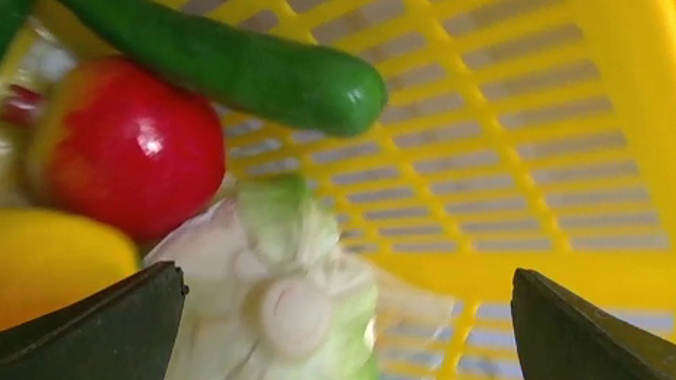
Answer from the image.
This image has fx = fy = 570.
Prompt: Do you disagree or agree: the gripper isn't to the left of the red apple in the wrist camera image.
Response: agree

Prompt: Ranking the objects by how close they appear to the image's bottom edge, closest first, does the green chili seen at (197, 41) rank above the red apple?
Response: no

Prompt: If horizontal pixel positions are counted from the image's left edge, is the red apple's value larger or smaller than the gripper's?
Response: smaller

